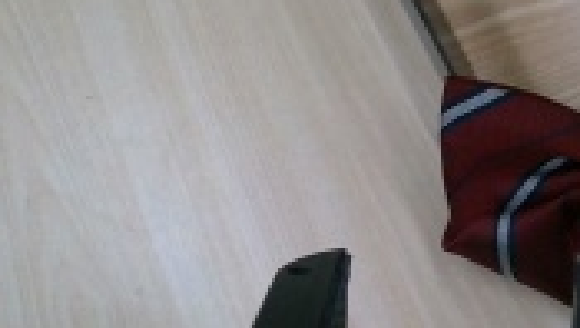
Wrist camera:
(1) Work out which of the spot at pixel <548, 306> and the spot at pixel <177, 144> is closer to the camera.
Solution: the spot at pixel <548, 306>
(2) ok so the spot at pixel <472, 114> and the spot at pixel <87, 200>, which one is further away from the camera in this shot
Solution: the spot at pixel <87, 200>
(3) Estimate depth: the spot at pixel <213, 14>.
Solution: 29.9 cm
(4) Is the spot at pixel <150, 316> less than 12 cm out from the lens?
Solution: no
(5) Estimate the camera's range to the spot at pixel <134, 217>.
Solution: 28.3 cm
(6) What's the distance between the spot at pixel <87, 200> and the spot at pixel <134, 217>?
Solution: 2.1 cm
